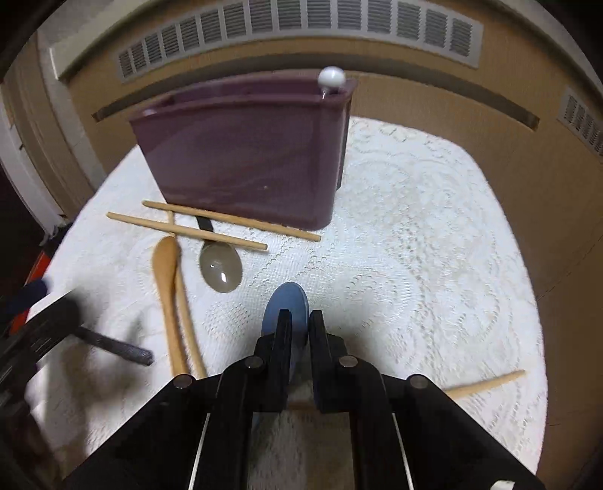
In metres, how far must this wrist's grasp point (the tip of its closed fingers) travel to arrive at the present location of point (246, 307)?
0.044

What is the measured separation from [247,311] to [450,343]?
14.2 cm

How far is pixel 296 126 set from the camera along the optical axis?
0.392 ft

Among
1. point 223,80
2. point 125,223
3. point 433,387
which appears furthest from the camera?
point 223,80

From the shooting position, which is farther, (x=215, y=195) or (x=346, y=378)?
(x=215, y=195)

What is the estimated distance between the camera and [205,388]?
0.069 metres

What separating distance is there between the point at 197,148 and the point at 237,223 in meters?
0.074

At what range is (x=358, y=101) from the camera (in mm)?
271

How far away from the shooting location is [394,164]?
0.237 m

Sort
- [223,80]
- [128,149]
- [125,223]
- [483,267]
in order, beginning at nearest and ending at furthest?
[483,267]
[125,223]
[223,80]
[128,149]

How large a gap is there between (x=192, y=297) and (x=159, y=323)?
0.035 meters

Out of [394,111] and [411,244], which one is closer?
[411,244]

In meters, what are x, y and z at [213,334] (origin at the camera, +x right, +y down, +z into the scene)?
(-0.058, 0.053, 0.142)

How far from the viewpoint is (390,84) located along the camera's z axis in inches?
9.36

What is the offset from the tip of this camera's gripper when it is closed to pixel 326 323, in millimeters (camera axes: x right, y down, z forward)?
(15, 7, 15)

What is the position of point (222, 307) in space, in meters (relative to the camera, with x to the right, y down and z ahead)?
(-0.054, 0.036, 0.153)

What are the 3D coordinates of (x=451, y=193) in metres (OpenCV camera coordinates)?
(0.166, -0.068, 0.209)

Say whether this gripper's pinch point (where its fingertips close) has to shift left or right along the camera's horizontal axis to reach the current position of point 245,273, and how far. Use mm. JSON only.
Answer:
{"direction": "left", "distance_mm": 42}

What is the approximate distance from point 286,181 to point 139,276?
152mm

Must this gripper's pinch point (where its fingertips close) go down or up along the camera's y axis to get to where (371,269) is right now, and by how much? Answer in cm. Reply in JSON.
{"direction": "up", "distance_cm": 2.6}

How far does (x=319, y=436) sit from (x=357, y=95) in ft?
1.219

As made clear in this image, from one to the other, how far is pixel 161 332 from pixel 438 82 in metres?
0.425

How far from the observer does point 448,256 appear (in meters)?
0.165

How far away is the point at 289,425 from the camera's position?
10.7 centimetres

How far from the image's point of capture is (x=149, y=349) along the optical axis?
0.440 feet

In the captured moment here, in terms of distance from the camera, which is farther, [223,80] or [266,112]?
[223,80]

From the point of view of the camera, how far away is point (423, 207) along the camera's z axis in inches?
7.77
